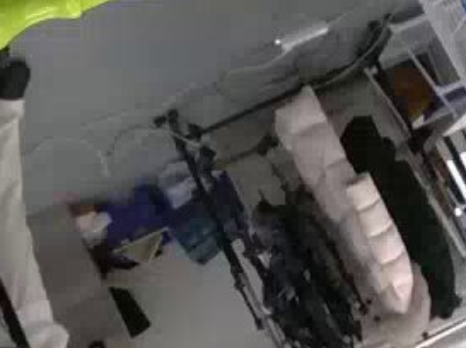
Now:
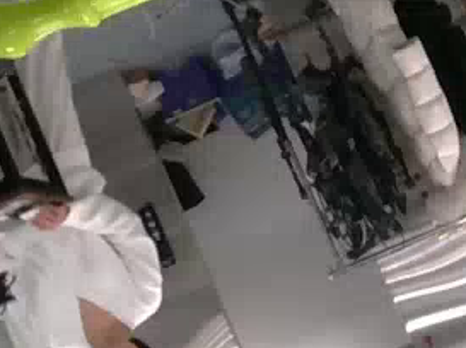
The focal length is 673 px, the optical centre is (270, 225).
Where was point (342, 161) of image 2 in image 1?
[299, 293]
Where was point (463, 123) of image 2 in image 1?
[415, 252]
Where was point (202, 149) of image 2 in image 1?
[148, 275]
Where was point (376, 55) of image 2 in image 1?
[329, 189]
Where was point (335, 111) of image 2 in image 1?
[292, 246]
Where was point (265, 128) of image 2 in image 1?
[213, 254]
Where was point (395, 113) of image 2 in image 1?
[347, 243]
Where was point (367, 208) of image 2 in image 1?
[326, 340]
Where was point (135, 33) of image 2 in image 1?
[86, 169]
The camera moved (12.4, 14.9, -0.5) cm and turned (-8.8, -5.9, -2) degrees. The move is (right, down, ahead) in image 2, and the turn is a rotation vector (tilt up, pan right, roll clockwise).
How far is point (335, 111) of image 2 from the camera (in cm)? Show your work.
Same point in image 1: (292, 246)
Lens distortion: small
With the camera's turn undone = (292, 246) rotated by (8.8, 5.9, 2) degrees = (363, 144)
Shift in y = 144 - 111 = 33 px
Pixels from centre = 144 - 225 = -81 px
Depth = (focal length * move down - pixels from centre * move ahead) / shift = (673 * 14.9 - (-81) * (-0.5)) / 33 = (10027.7 - 40.5) / 33 = 9987.2 / 33 = 302.6 cm
